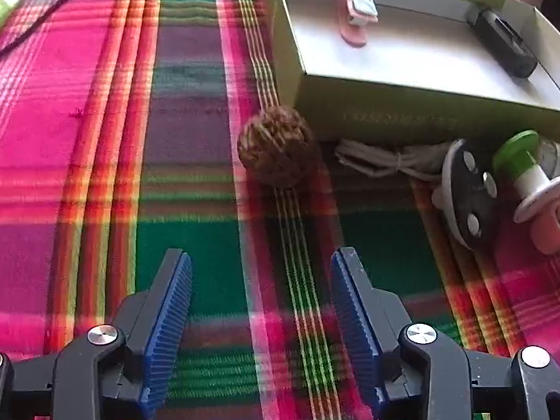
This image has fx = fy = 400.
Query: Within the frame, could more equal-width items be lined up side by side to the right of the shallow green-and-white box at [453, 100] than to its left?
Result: No
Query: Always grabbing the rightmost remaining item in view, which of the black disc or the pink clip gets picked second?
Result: The pink clip
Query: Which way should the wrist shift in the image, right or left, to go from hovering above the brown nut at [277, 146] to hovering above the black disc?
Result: Right
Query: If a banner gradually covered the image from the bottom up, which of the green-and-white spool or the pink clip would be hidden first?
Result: The green-and-white spool
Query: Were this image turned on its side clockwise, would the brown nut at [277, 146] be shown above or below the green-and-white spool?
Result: Above
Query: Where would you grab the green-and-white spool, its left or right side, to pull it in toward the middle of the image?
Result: Left
